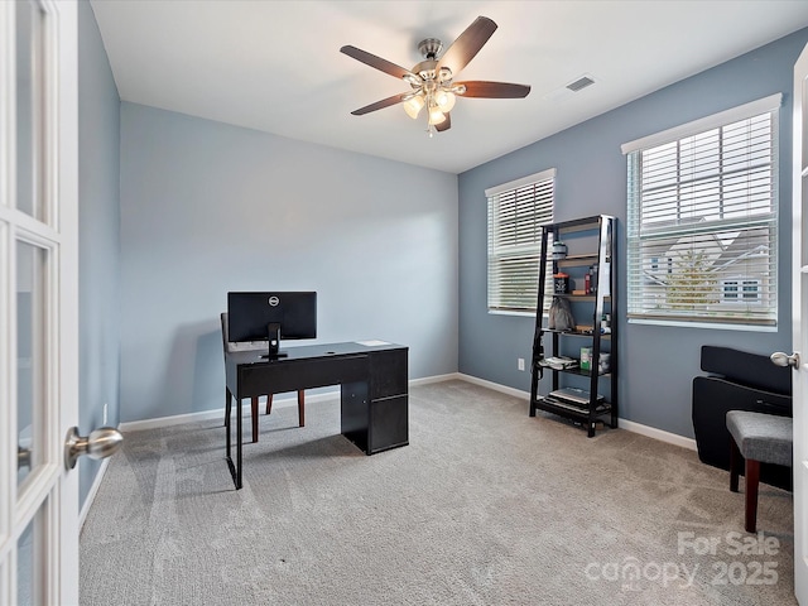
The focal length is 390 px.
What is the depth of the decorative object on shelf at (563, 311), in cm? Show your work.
Edges: (561, 296), (561, 331)
Real size: about 30.9 cm
Size in pixels = 331 - 296 = 35 px
Depth = focal length * real size / size in pixels = 390 * 30.9 / 35 = 344.3 cm
